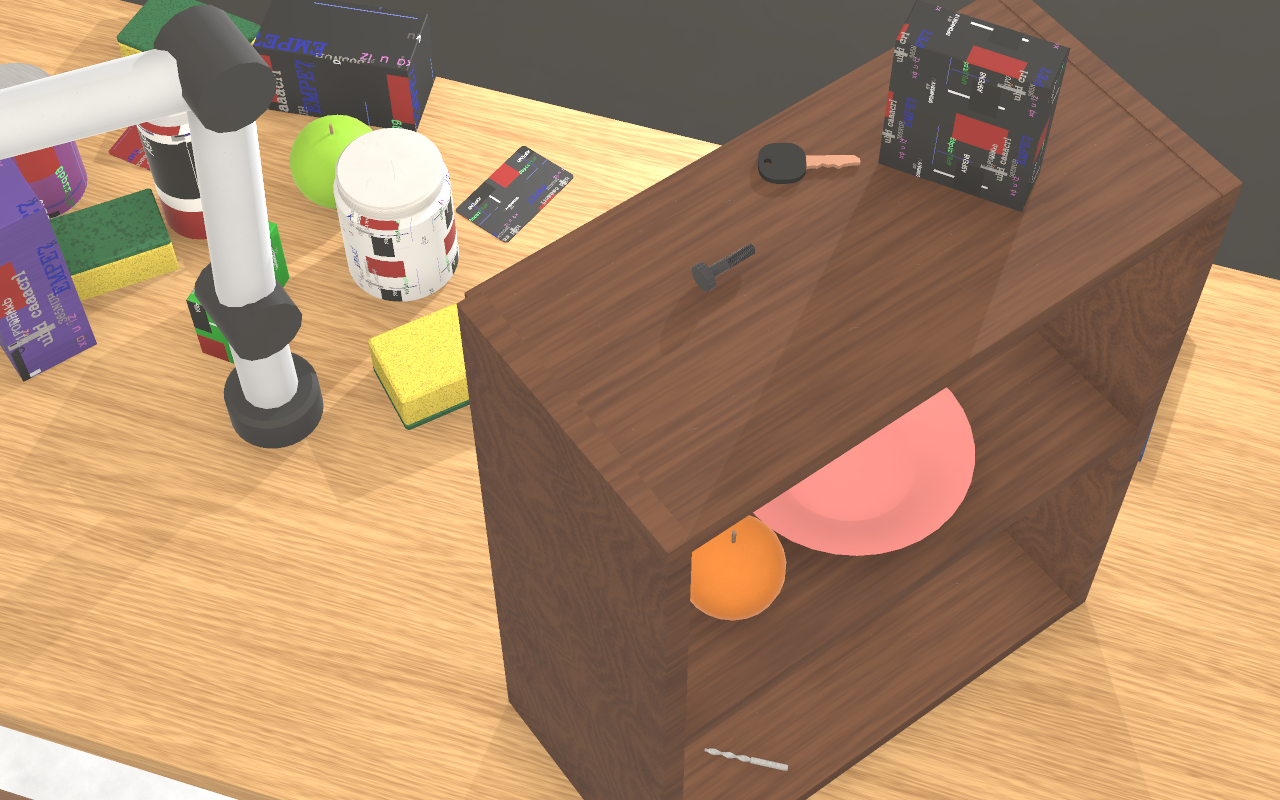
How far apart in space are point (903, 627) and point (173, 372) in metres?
0.575

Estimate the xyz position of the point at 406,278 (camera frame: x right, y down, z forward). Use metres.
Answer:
(-0.176, -0.092, 1.548)

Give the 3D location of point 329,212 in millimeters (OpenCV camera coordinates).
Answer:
(-246, -148, 1627)

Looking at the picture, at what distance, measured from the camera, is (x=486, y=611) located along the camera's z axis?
1431mm

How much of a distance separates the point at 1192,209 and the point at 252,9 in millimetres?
1387

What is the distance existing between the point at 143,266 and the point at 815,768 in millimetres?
644

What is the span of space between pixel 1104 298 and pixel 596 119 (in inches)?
23.67

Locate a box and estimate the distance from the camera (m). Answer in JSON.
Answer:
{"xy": [348, 61], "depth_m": 1.616}

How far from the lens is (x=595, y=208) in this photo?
1629 millimetres

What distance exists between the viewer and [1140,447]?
1.262 meters

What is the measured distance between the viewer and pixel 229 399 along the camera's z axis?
148.8 centimetres

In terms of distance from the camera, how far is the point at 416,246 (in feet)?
4.990

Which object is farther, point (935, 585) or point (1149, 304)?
point (935, 585)

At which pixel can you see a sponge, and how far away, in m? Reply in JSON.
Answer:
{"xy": [115, 244], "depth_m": 1.561}

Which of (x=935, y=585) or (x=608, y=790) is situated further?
(x=935, y=585)

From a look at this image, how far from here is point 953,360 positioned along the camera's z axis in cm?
99.4

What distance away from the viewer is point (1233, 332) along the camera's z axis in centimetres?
156.0

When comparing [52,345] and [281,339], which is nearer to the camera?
[281,339]

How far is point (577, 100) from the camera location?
215.5cm
